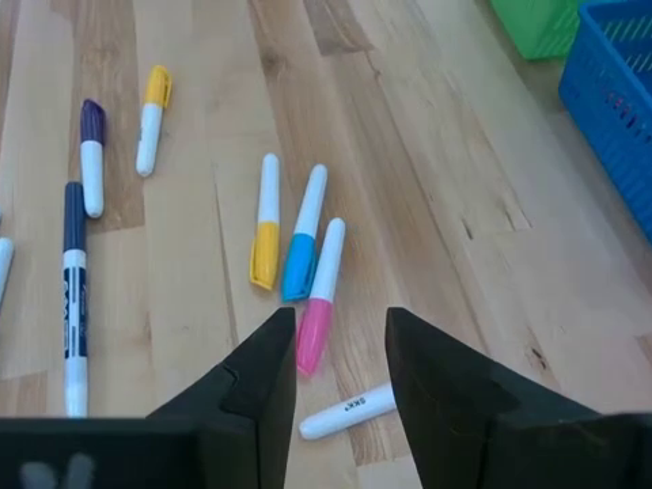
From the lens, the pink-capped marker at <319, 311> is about 219 mm away.
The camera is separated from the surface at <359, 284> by 238 mm.
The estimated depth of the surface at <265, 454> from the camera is 65 mm.
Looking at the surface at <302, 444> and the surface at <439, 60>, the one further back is the surface at <439, 60>.
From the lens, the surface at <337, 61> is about 317 mm away.
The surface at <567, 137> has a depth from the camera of 292 mm.
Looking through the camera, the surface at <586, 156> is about 285 mm away.
